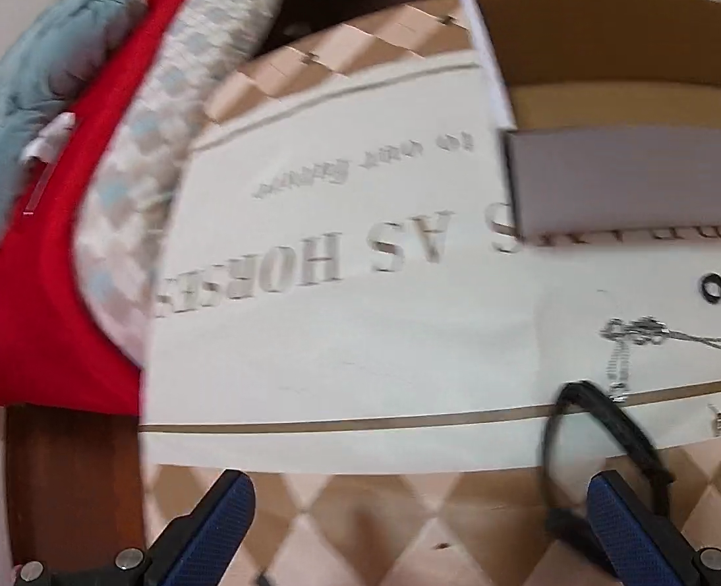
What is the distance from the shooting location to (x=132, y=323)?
33.1 centimetres

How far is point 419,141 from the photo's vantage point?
228 mm

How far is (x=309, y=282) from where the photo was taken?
8.53 inches

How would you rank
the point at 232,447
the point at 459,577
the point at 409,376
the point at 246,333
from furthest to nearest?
the point at 246,333, the point at 232,447, the point at 409,376, the point at 459,577

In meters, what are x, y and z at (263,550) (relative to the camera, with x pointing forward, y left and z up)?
(0.168, 0.053, -0.125)

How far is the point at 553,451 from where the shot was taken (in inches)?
5.48

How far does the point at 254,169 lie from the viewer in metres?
0.276

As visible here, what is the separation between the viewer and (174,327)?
24.9 cm

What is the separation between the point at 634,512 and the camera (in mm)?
69

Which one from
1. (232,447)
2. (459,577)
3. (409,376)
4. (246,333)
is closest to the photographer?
(459,577)

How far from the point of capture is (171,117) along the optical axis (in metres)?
0.386

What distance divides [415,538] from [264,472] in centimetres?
8.2

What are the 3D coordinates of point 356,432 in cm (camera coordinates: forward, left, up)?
(17.5, 0.2, -6.2)

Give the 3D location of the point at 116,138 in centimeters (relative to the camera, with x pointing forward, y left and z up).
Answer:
(36.6, 27.2, 17.9)

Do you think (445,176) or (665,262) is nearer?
(665,262)

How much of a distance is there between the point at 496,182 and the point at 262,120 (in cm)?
19.9

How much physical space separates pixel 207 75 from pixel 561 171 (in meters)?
0.454

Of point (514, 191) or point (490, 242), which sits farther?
point (490, 242)

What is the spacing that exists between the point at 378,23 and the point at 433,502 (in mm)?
367

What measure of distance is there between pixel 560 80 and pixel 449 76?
0.243 feet

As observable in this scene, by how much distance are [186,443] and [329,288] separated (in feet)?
0.406

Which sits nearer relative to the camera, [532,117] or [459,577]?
[459,577]

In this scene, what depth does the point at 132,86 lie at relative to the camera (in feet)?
1.343
